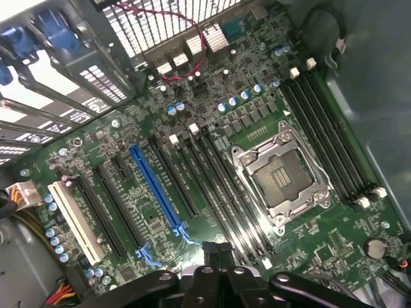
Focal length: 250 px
Point (99,12) and the ram at (235,220): which one is nearer to the camera?
point (99,12)
Point (192,45) and point (116,64): which one is nearer to the camera?
point (116,64)
Report the point-to-point distance between point (99,12) and the ram at (235,220). Give it in cm.
20.7 cm
From the camera, how far is the CPU socket at (282,170)? Give it in cm.
26.0 cm
